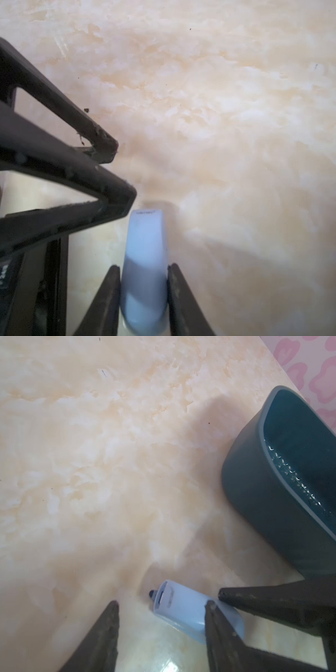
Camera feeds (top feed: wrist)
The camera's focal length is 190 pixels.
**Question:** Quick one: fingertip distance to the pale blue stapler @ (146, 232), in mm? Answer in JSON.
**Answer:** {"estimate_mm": 21}

